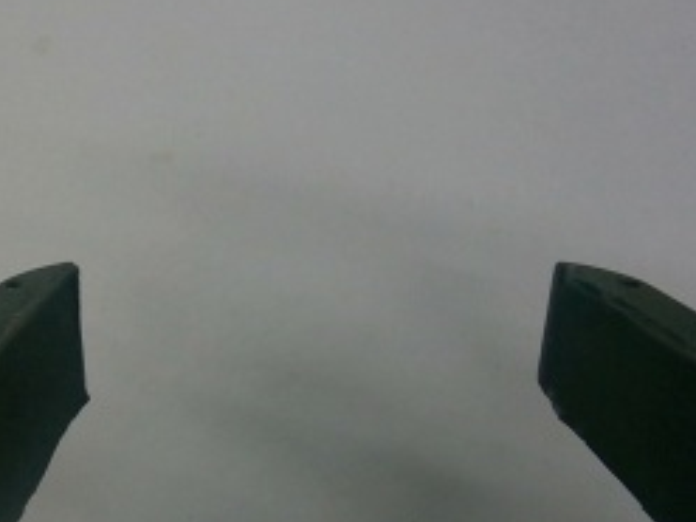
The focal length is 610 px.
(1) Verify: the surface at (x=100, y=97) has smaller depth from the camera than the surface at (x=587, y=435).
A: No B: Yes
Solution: A: No
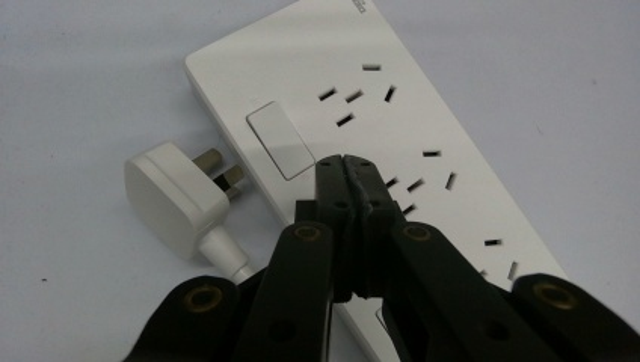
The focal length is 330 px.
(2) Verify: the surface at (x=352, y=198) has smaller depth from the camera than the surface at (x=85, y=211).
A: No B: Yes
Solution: B: Yes
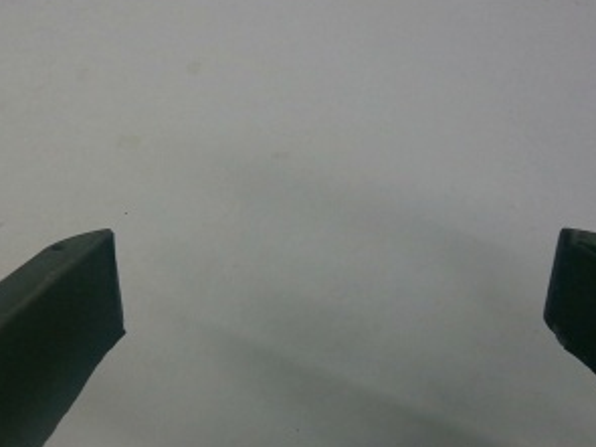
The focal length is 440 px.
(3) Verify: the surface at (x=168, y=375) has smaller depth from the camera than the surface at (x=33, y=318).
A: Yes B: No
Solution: B: No
